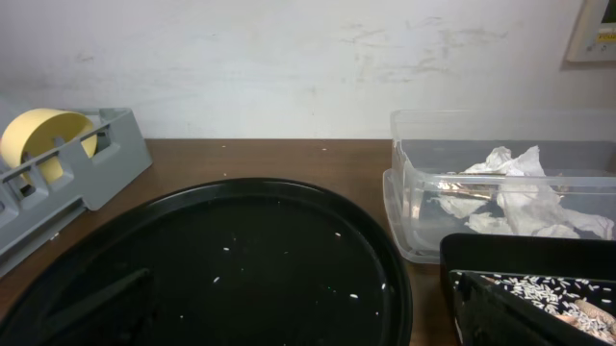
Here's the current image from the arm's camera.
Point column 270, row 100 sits 0.605 metres from the camera.
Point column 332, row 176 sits 0.498 metres from the camera.
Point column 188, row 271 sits 0.330 metres from the camera.
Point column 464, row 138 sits 0.462 metres from the camera.
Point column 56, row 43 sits 0.610 metres from the camera.
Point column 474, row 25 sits 0.499 metres from the camera.
